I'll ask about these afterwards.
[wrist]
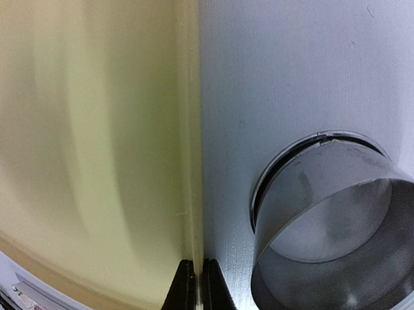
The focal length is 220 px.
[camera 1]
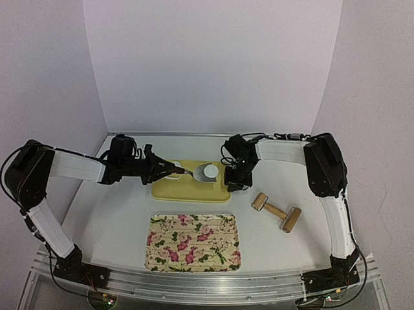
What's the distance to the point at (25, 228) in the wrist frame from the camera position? 0.128 m
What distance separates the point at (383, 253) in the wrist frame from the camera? 0.070 m
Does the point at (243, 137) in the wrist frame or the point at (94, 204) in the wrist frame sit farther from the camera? the point at (94, 204) in the wrist frame
